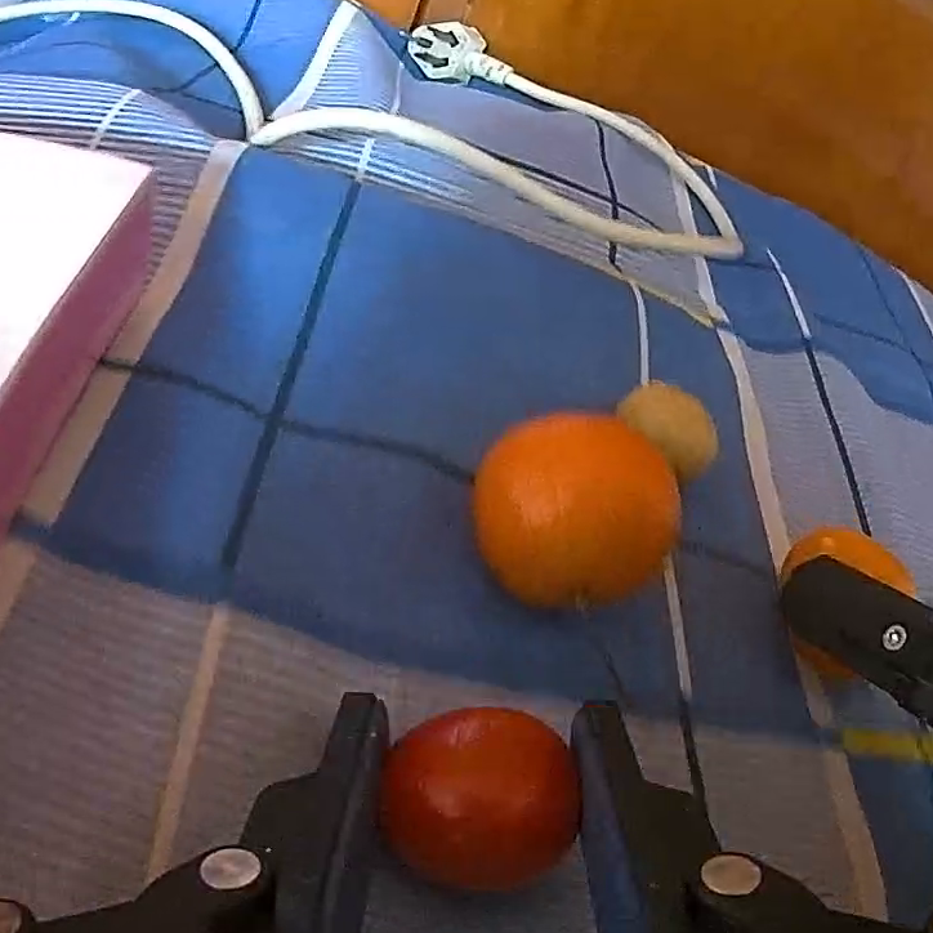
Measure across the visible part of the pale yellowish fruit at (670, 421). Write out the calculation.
Physical size ~ 2.7 cm
Opposite edges: (638, 386), (711, 465)
Apparent size = sqrt((711 - 638)**2 + (465 - 386)**2) = 108 px
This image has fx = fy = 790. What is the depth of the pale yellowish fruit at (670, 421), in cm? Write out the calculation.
Depth = focal length * physical size / apparent size = 790 * 2.7 / 108 = 19.8 cm
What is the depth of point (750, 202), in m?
0.356
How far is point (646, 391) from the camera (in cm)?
19.4
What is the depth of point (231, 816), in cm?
10.9
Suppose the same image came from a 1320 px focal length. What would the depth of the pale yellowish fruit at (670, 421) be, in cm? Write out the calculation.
Depth = focal length * physical size / apparent size = 1320 * 2.7 / 108 = 33.0 cm
